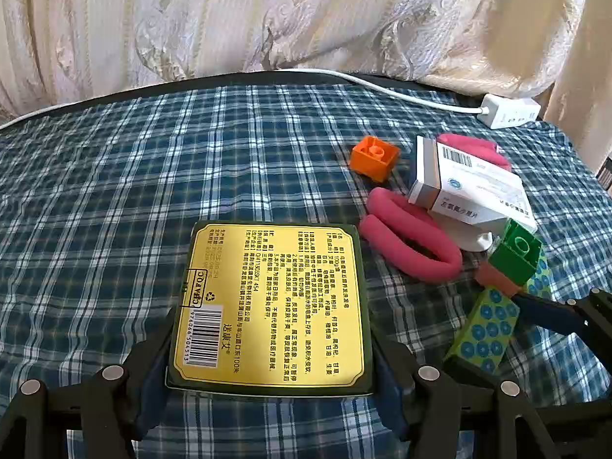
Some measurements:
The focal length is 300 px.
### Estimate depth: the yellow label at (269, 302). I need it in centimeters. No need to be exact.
10

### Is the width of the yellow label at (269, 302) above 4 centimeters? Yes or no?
Yes.

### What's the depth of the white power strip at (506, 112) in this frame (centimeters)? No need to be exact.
31

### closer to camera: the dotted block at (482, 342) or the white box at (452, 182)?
dotted block

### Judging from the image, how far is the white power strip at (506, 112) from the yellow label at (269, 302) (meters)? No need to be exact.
0.45

